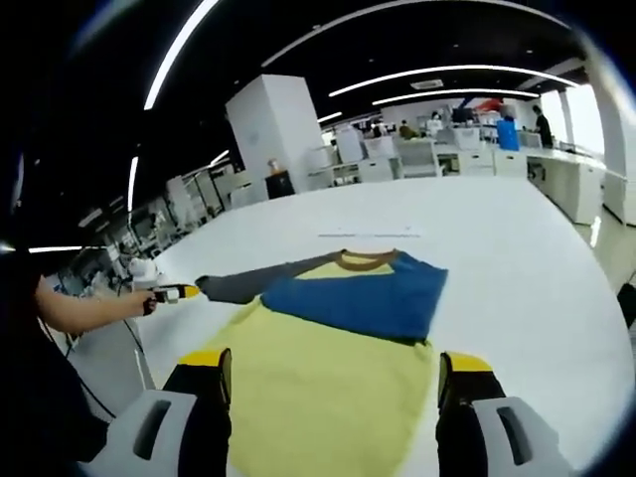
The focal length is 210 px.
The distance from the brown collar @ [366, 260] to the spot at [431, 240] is 5.9 in.
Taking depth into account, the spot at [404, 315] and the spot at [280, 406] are 7.7 in apart.
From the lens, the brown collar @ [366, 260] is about 16.3 in away.
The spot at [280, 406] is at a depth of 7.7 in.
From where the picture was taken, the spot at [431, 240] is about 16.2 in away.
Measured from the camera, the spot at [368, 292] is 12.7 in away.
